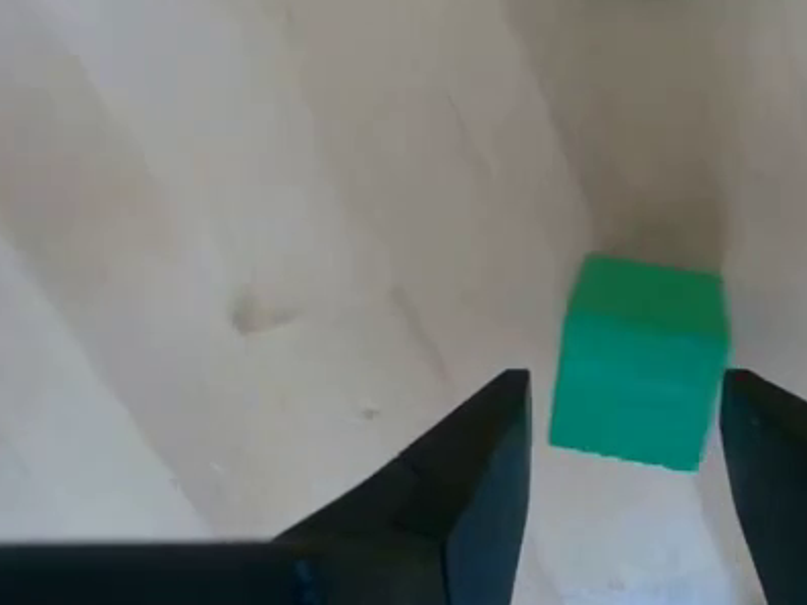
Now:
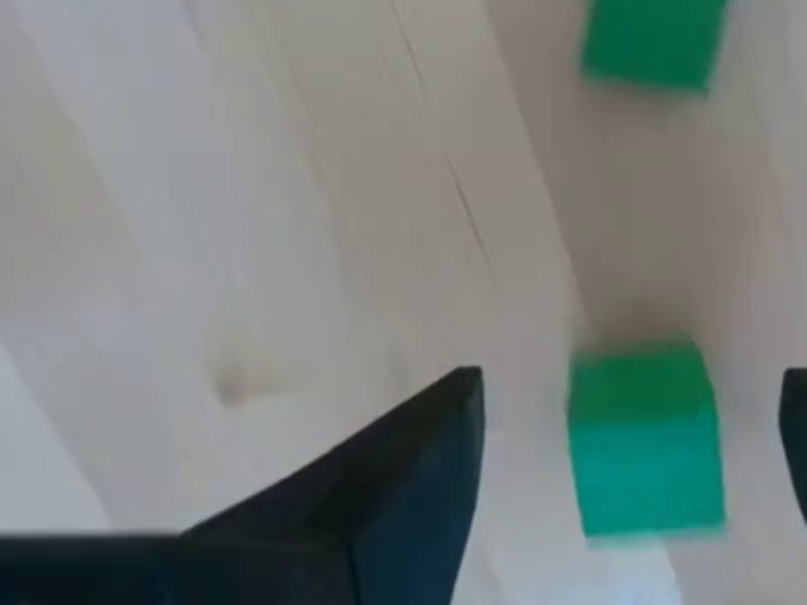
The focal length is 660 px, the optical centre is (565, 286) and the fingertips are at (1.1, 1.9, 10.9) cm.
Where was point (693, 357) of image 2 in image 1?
[711, 287]
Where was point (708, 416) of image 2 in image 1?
[715, 346]
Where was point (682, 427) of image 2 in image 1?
[686, 348]
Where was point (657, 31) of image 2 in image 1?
out of view
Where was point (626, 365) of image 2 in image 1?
[631, 276]
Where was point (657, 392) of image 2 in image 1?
[663, 309]
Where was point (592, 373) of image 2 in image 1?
[594, 279]
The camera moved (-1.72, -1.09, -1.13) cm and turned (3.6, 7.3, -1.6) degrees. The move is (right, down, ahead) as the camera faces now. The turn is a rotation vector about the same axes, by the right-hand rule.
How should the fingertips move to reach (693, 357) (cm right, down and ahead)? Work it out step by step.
In image 1: (711, 287)
Lens distortion: small
With the camera's turn undone = (711, 287) rotated by (-3.6, -7.3, 1.6) degrees = (624, 331)
Parallax in x = 624 − 693 = -69 px
Pixels from centre = 624 − 565 = 59 px
Depth = (focal length × move right − pixels from centre × move ahead) / parallax = (660 × (-1.72) − 59 × (-1.13)) / (-69) = (-1135.2 − (-66.67)) / (-69) = -1068.53 / (-69) = 15.5 cm
Right of the camera = (x − centre x) × depth / focal length = (693 − 565) × 15.5 / 660 = 3.0 cm
Down from the camera = (y − centre y) × depth / focal length = (357 − 286) × 15.5 / 660 = 1.7 cm
From the fingertips = (right, down, depth) − fingertips = (3.0, 1.7, 15.5) − (1.1, 1.9, 10.9) = (1.9, -0.2, 4.6) cm
Between the fingers? no
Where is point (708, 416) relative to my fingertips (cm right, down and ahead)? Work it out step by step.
In image 1: (715, 346)
Lens distortion: small
With the camera's turn undone = (715, 346) rotated by (-3.6, -7.3, 1.6) degrees = (627, 389)
Parallax in x = 627 − 708 = -81 px
Pixels from centre = 627 − 565 = 62 px
Depth = (focal length × move right − pixels from centre × move ahead) / parallax = (660 × (-1.72) − 62 × (-1.13)) / (-81) = (-1135.2 − (-70.06)) / (-81) = -1065.14 / (-81) = 13.1 cm
Right of the camera = (x − centre x) × depth / focal length = (708 − 565) × 13.1 / 660 = 2.8 cm
Down from the camera = (y − centre y) × depth / focal length = (416 − 286) × 13.1 / 660 = 2.6 cm
From the fingertips = (right, down, depth) − fingertips = (2.8, 2.6, 13.1) − (1.1, 1.9, 10.9) = (1.7, 0.7, 2.2) cm
Between the fingers? no
